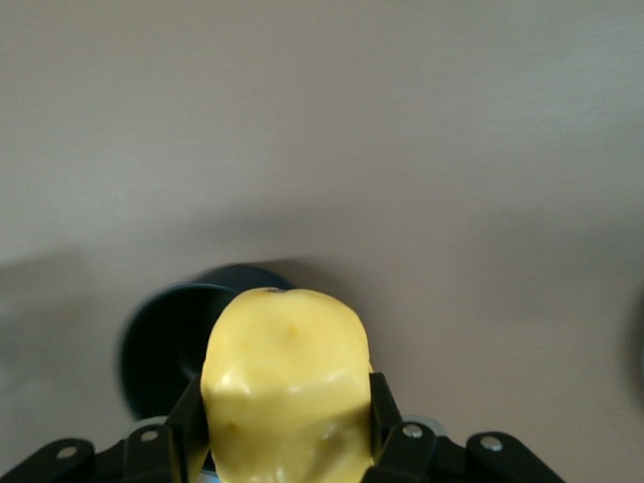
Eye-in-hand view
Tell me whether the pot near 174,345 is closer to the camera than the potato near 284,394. no
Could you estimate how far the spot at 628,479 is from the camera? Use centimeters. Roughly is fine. approximately 38 centimeters
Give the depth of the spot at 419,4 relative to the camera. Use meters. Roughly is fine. approximately 0.33 meters
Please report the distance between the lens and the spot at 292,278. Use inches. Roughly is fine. approximately 16 inches
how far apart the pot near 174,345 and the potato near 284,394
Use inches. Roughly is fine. approximately 11 inches
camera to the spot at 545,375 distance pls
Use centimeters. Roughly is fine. approximately 37 centimeters
